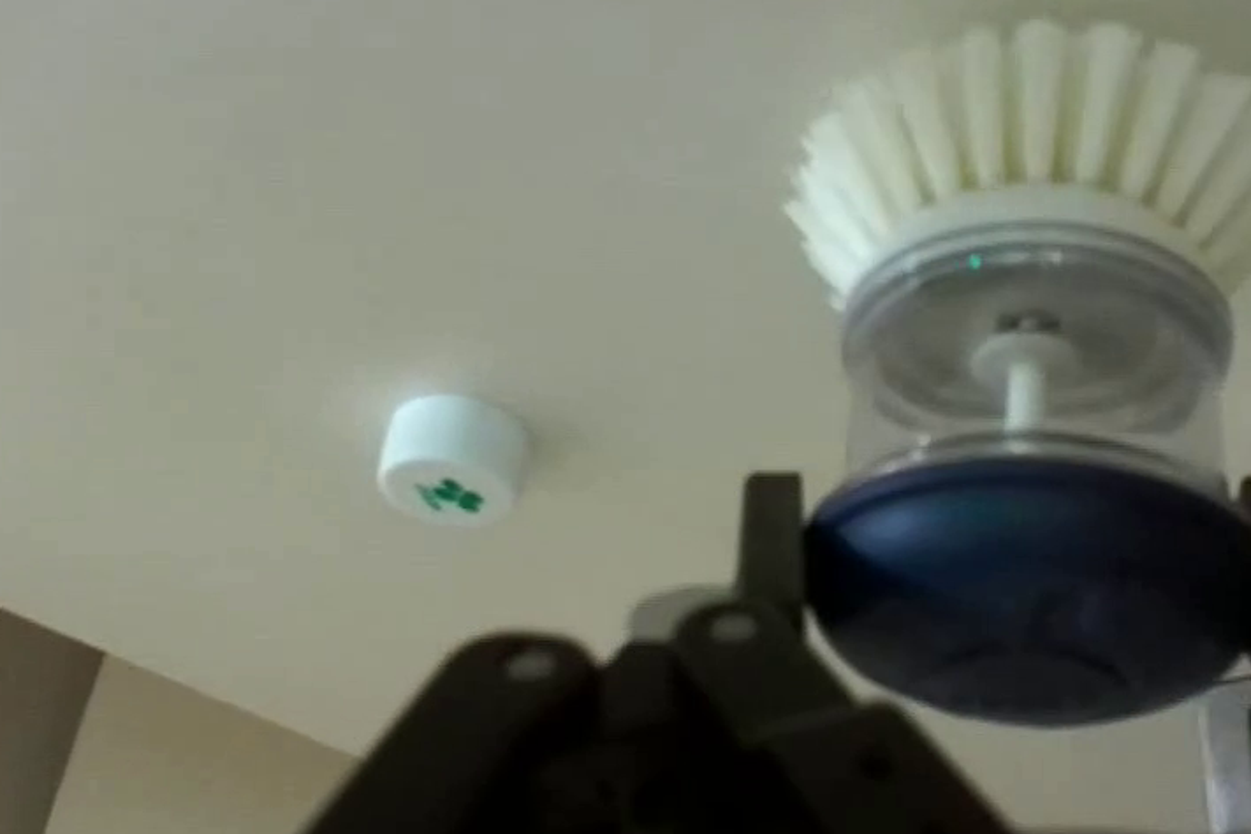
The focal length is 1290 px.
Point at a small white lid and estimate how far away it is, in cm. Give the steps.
Pixel: (453, 458)
Edges: (381, 447), (527, 472)
Apparent size = √((527 − 381)² + (472 − 447)²) = 148 px
Actual size ≈ 3.1 cm
Depth = focal length × actual size ÷ apparent size = 1290 × 3.1 ÷ 148 = 27.0 cm
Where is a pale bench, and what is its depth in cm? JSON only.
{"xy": [104, 173], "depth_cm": 22.5}
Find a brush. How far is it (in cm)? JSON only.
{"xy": [1037, 356], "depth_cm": 15.9}
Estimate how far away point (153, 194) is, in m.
0.229
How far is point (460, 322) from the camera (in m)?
0.253
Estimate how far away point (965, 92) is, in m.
0.176
